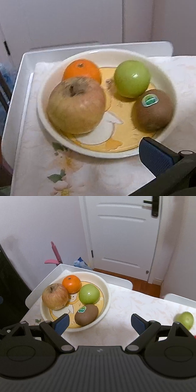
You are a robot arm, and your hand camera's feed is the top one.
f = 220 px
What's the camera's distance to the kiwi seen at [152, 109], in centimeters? It's about 25.6 cm away.
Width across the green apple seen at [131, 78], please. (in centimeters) Just about 5.4 cm.
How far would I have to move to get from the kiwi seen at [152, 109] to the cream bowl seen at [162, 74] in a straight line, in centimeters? My estimate is 8.5 cm.
